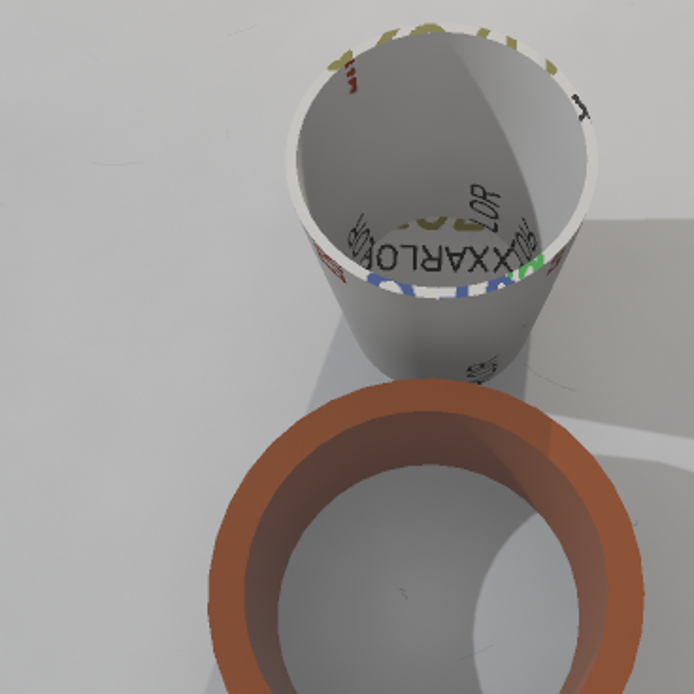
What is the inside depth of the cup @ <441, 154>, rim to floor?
7.2 cm
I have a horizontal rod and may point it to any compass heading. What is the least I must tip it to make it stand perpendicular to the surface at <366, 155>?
5 degrees
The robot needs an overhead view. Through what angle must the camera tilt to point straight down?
21 degrees
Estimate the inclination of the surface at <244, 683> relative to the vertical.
90 degrees
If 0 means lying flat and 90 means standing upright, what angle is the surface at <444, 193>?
85 degrees
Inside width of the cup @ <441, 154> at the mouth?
6.0 cm
